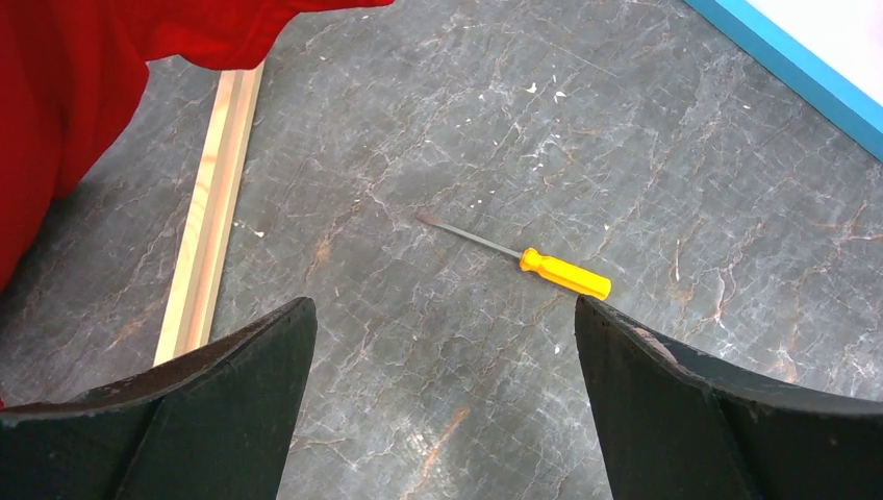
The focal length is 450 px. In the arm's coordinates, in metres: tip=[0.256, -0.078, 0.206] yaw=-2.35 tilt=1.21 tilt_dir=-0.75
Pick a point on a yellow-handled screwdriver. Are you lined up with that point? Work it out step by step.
Yellow-handled screwdriver: pixel (562, 273)
Spot straight below the gripper: (468, 360)
Error right in the picture ~ 0.073 m
Error up in the picture ~ 0.060 m
Picture right, in the arm's axes = (cos(yaw), sin(yaw)) = (cos(-2.35), sin(-2.35)) = (-0.703, -0.711)
Picture up, in the arm's axes = (-sin(yaw), cos(yaw)) = (0.711, -0.703)
Move = error right * picture right + error up * picture up = 0.073 * (-0.703, -0.711) + 0.060 * (0.711, -0.703) = (-0.009, -0.094) m
New position = tip + move = (0.256, -0.078) + (-0.009, -0.094) = (0.247, -0.172) m
Distance to move = sqrt((-0.009)**2 + (-0.094)**2) = 0.094 m
Lined up (within 0.02 m)? 0.094 >= 0.02, so no
